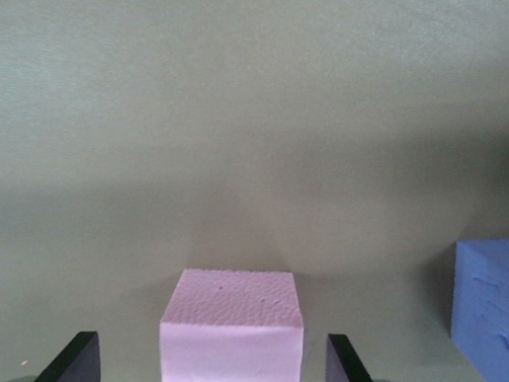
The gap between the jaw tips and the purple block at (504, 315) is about 0.126 meters.
